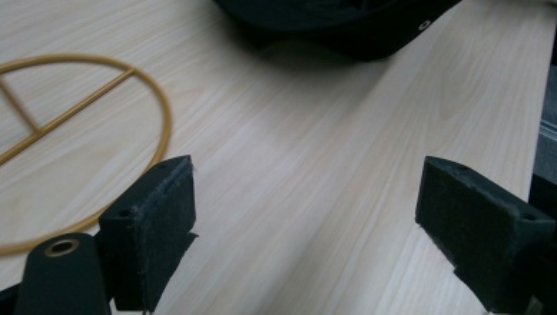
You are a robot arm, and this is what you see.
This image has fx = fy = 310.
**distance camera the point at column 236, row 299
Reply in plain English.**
From the viewpoint of this photo, the point at column 236, row 299 is 0.153 metres away.

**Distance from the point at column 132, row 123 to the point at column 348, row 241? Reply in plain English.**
The point at column 348, row 241 and the point at column 132, row 123 are 0.160 metres apart.

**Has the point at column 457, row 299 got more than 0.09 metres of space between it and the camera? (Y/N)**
Y

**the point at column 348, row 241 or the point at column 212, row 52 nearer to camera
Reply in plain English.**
Measured from the camera, the closer of the point at column 348, row 241 and the point at column 212, row 52 is the point at column 348, row 241.

